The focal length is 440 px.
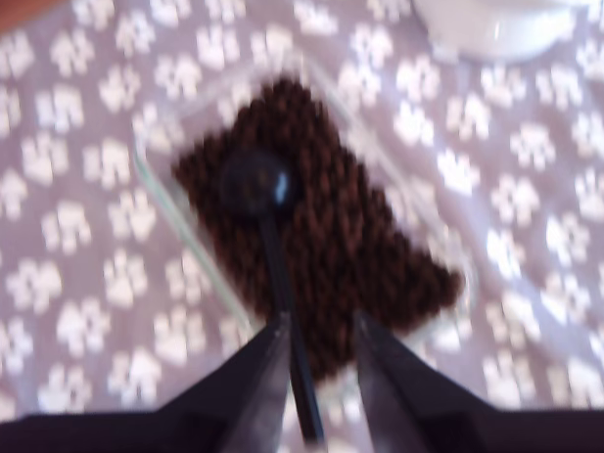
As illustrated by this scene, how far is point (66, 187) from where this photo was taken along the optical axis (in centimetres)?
29.9

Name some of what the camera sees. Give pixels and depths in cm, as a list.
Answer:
- spoon (268, 246): 23.7 cm

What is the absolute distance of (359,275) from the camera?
0.25m

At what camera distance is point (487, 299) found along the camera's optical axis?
0.929 ft

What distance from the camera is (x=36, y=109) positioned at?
0.31 meters

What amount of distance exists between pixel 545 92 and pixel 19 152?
372 millimetres

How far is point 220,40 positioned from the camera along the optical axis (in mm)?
328

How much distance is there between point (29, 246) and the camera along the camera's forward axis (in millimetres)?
290

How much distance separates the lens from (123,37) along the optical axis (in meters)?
0.33

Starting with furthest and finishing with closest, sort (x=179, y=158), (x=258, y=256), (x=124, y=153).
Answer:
(x=124, y=153)
(x=179, y=158)
(x=258, y=256)

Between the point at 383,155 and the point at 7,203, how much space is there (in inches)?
10.01

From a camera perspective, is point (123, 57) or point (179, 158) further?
point (123, 57)

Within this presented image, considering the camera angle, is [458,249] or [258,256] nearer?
[258,256]

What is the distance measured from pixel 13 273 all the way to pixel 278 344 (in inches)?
9.90

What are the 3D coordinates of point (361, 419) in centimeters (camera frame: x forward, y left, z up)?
(26.7, -3.6, -11.6)

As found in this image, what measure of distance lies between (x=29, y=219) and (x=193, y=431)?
0.29 metres

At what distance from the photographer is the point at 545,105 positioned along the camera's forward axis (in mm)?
319

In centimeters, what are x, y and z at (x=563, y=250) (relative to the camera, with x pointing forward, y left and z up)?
(29.4, -17.4, -1.6)
